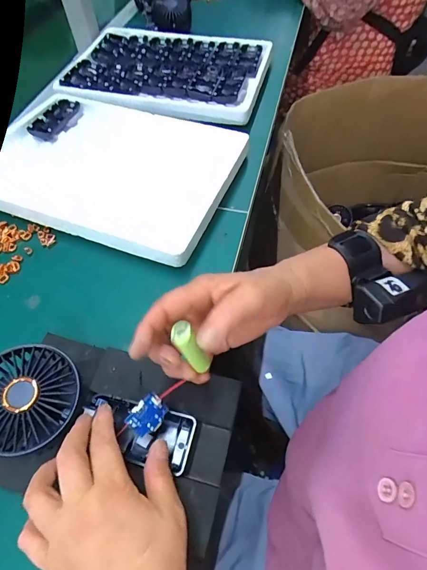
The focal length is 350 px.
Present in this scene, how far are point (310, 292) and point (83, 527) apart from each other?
0.236 m

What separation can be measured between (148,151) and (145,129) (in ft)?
0.107

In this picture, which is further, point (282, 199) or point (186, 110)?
point (282, 199)

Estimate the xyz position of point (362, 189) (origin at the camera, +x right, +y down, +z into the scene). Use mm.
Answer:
(435, -280, 1029)

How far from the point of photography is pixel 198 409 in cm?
30.5

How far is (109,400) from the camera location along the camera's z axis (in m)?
0.306

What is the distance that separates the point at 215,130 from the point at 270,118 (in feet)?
0.492

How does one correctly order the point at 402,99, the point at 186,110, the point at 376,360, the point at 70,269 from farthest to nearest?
the point at 402,99 > the point at 186,110 > the point at 70,269 > the point at 376,360

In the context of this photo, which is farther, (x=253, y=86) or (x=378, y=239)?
(x=253, y=86)

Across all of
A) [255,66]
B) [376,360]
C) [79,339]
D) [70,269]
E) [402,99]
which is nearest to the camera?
[376,360]

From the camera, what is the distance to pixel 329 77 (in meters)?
0.946

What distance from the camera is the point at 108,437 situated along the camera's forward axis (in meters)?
0.259

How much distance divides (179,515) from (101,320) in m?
0.222

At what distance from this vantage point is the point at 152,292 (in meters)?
0.420

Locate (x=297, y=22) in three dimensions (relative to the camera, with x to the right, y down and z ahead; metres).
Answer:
(0.189, -0.591, 0.792)

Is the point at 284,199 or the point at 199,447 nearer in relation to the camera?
the point at 199,447

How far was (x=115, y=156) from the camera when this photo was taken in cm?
59.4

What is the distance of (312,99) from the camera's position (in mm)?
776

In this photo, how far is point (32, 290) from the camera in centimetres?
40.9

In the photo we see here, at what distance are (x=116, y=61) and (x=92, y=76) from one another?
0.062 m

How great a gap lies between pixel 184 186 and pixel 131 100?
6.19 inches

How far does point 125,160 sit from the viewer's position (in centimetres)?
59.7

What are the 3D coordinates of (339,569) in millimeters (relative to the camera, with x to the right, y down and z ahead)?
(67, 152, 188)
